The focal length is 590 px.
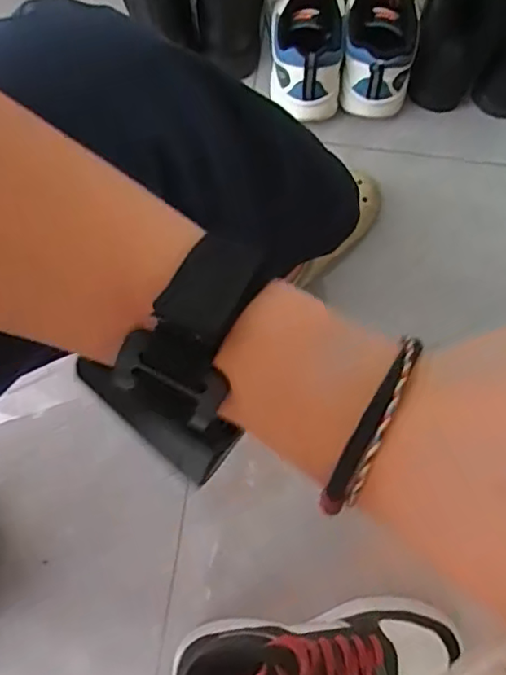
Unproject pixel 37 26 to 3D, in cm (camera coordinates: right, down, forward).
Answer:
(-9.3, -13.4, 25.4)

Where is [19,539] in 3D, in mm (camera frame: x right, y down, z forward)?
(-268, 232, 691)

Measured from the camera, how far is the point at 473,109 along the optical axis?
80.2cm

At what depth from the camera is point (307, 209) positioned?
0.458 metres

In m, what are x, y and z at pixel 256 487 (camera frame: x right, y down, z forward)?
(0.004, 0.176, 0.696)

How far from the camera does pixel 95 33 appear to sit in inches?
10.33

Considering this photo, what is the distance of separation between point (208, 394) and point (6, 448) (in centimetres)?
61.7

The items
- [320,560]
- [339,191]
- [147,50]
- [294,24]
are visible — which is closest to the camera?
[147,50]

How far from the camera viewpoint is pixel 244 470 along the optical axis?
0.700m

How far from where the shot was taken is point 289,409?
17.9 cm

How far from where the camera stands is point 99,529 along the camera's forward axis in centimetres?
69.2

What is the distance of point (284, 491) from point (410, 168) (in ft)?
1.531

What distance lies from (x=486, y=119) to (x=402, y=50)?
0.161m

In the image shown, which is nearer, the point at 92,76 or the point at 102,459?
the point at 92,76

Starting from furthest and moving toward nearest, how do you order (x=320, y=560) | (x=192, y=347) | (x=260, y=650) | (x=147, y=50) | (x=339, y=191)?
(x=320, y=560) → (x=260, y=650) → (x=339, y=191) → (x=147, y=50) → (x=192, y=347)

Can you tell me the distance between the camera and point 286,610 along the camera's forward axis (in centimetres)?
66.6

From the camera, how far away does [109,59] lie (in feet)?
0.894

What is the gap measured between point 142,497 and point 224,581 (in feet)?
0.443

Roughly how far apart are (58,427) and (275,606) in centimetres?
32.8

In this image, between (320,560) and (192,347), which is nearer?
(192,347)

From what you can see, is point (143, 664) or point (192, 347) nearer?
point (192, 347)

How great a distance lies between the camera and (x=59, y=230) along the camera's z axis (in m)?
0.227

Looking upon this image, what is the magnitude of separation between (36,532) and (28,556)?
0.087 feet
